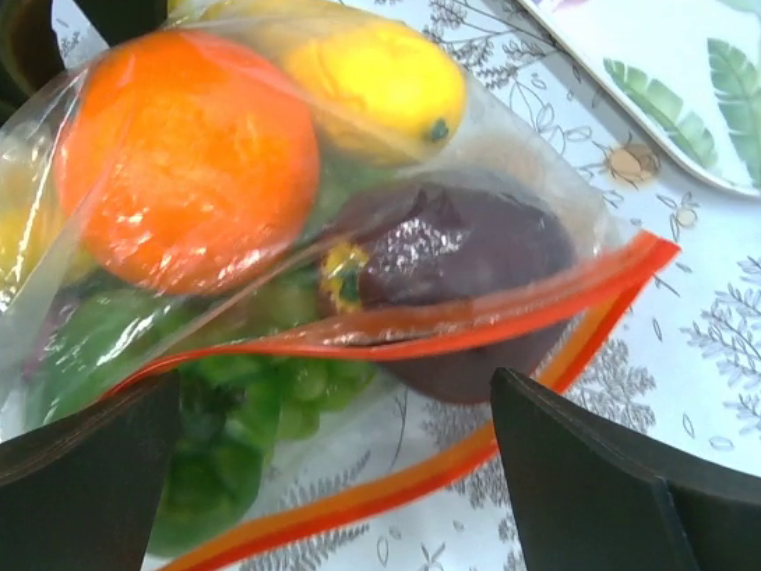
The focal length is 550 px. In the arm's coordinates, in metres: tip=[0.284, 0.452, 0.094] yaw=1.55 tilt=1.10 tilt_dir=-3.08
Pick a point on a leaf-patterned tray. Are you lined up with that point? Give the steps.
Leaf-patterned tray: pixel (684, 46)
Going straight down, the gripper lands at: (366, 398)
Gap right in the picture: about 0.133 m
Gap up in the picture: about 0.141 m
Picture right, in the arm's axes = (cos(yaw), sin(yaw)) = (cos(1.55), sin(1.55)) = (0.021, 1.000)
Picture up, in the arm's axes = (-sin(yaw), cos(yaw)) = (-1.000, 0.021)
Move = gap right * picture right + gap up * picture up = 0.133 * (0.021, 1.000) + 0.141 * (-1.000, 0.021) = (-0.138, 0.136) m
New position = tip + move = (0.284, 0.452) + (-0.138, 0.136) = (0.146, 0.588) m
Distance to move = sqrt((-0.138)^2 + 0.136^2) = 0.194 m
Lined up (within 0.02 m)? 0.194 >= 0.02, so no
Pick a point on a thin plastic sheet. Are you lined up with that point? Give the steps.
Thin plastic sheet: pixel (270, 200)
Going straight down, the gripper lands at: (366, 398)
Gap right in the picture: about -0.016 m
Gap up in the picture: about 0.049 m
Picture right, in the arm's axes = (cos(yaw), sin(yaw)) = (cos(1.55), sin(1.55)) = (0.021, 1.000)
Picture up, in the arm's axes = (-sin(yaw), cos(yaw)) = (-1.000, 0.021)
Move = gap right * picture right + gap up * picture up = -0.016 * (0.021, 1.000) + 0.049 * (-1.000, 0.021) = (-0.049, -0.015) m
New position = tip + move = (0.284, 0.452) + (-0.049, -0.015) = (0.235, 0.437) m
Distance to move = sqrt((-0.049)^2 + (-0.015)^2) = 0.051 m
Lined up (within 0.02 m)? 0.051 >= 0.02, so no
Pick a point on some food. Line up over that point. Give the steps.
Food: pixel (189, 145)
Going straight down, the gripper lands at: (366, 398)
Gap right in the picture: about -0.036 m
Gap up in the picture: about 0.062 m
Picture right, in the arm's axes = (cos(yaw), sin(yaw)) = (cos(1.55), sin(1.55)) = (0.021, 1.000)
Picture up, in the arm's axes = (-sin(yaw), cos(yaw)) = (-1.000, 0.021)
Move = gap right * picture right + gap up * picture up = -0.036 * (0.021, 1.000) + 0.062 * (-1.000, 0.021) = (-0.063, -0.035) m
New position = tip + move = (0.284, 0.452) + (-0.063, -0.035) = (0.221, 0.417) m
Distance to move = sqrt((-0.063)^2 + (-0.035)^2) = 0.072 m
Lined up already (within 0.02 m)? 0.072 >= 0.02, so no
